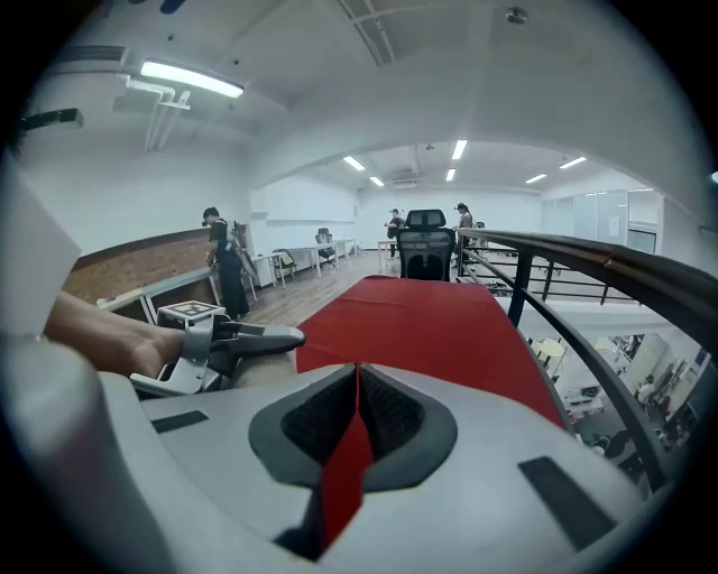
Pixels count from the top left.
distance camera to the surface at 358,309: 0.56 m
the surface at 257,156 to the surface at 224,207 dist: 1.17 m
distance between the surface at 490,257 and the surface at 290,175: 4.92 m
